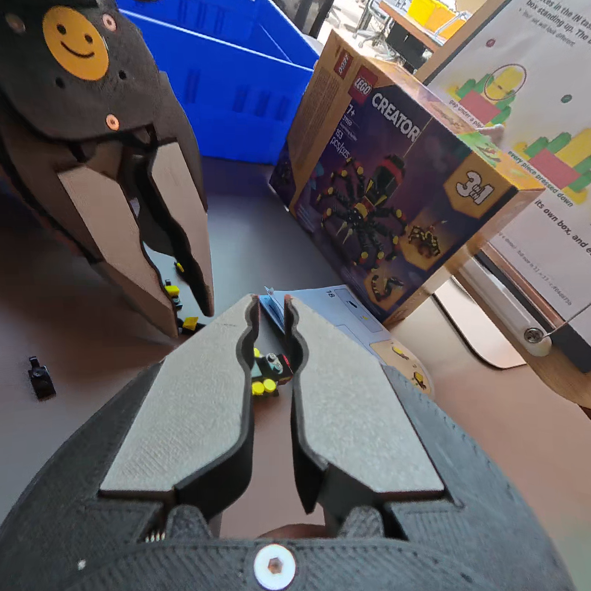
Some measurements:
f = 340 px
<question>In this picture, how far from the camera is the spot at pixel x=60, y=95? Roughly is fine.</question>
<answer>The camera is 15 centimeters from the spot at pixel x=60, y=95.</answer>
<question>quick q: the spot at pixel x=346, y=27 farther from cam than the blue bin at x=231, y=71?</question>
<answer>Yes</answer>
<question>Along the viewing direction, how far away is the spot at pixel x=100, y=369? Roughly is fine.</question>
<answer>18 centimeters.</answer>
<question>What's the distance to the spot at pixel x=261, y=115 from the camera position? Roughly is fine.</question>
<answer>Around 36 centimeters.</answer>
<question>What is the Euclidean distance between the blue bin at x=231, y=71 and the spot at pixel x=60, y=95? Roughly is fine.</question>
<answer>Close to 20 centimeters.</answer>
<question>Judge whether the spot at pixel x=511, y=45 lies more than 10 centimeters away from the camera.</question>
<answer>Yes</answer>
